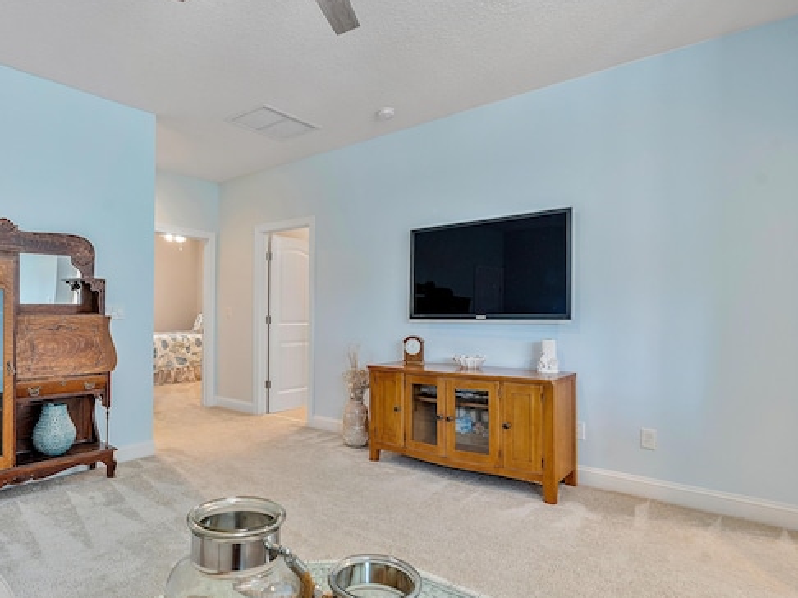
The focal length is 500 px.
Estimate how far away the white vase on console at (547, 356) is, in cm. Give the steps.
Edges: (548, 339), (547, 373)
Physical size ≈ 22.4 cm
Apparent size = √((548 − 547)² + (373 − 339)²) = 34 px
Depth = focal length × physical size ÷ apparent size = 500 × 22.4 ÷ 34 = 329.4 cm
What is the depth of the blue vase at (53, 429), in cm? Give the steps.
Edges: (53, 402), (53, 457)
Physical size ≈ 35.1 cm
Apparent size = 457 − 402 = 55 px
Depth = focal length × physical size ÷ apparent size = 500 × 35.1 ÷ 55 = 319.1 cm
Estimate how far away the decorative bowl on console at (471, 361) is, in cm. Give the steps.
Edges: (453, 360), (485, 361)
Physical size ≈ 22.7 cm
Apparent size = √((485 − 453)² + (361 − 360)²) = 32 px
Depth = focal length × physical size ÷ apparent size = 500 × 22.7 ÷ 32 = 354.7 cm
